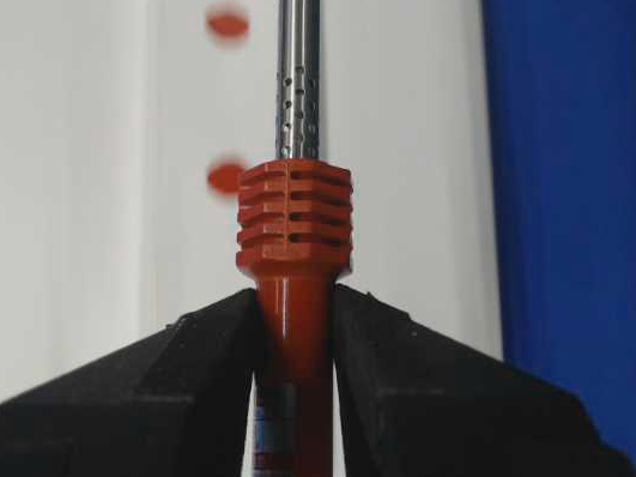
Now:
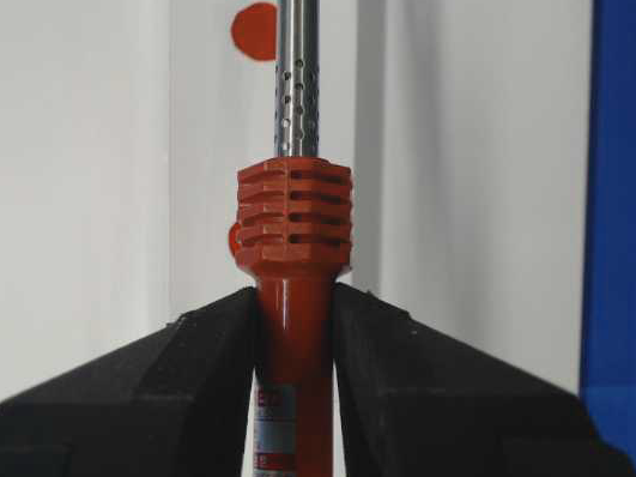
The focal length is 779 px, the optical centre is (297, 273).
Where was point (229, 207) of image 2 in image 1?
hidden
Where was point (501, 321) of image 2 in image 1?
hidden
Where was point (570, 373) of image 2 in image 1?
hidden
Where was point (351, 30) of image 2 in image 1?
hidden
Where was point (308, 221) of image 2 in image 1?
moved
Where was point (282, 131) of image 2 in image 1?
moved
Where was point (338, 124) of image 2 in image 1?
hidden
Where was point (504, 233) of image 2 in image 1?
hidden
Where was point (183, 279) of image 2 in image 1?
hidden
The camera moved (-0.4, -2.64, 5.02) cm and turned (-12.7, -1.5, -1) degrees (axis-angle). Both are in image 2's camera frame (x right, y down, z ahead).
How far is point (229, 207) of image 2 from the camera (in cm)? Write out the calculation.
Same point in image 1: hidden, so can't triangulate
Depth ≈ 24.2 cm
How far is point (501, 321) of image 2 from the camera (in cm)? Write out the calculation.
Same point in image 1: hidden, so can't triangulate
Depth ≈ 25.6 cm
